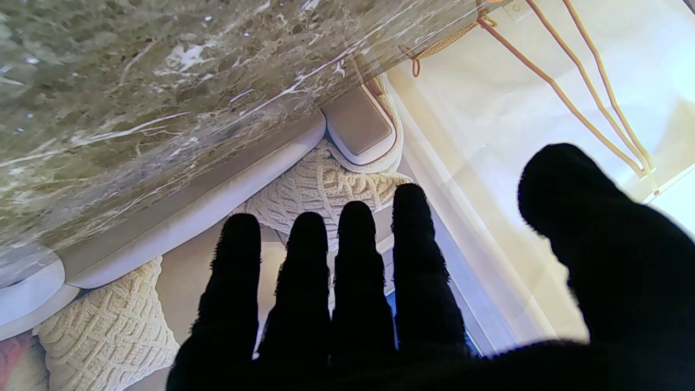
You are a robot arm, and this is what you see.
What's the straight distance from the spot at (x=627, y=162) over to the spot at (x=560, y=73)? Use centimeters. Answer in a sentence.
The distance from the spot at (x=627, y=162) to the spot at (x=560, y=73) is 19.2 cm.
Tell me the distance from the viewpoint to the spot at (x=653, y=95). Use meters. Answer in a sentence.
From the lens, the spot at (x=653, y=95) is about 0.515 m away.
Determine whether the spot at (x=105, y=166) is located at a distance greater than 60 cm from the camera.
No
